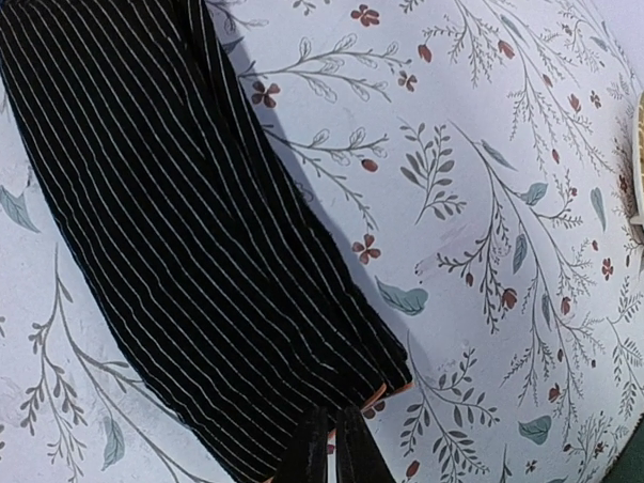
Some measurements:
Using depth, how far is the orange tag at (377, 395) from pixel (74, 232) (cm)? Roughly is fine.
14 centimeters
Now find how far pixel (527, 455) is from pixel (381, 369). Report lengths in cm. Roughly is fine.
13 centimeters
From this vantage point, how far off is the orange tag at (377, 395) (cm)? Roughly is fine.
14 centimeters
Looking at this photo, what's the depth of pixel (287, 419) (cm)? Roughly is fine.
13 centimeters
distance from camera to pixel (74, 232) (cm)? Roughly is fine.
12 centimeters
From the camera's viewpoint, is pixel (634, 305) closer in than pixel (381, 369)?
no
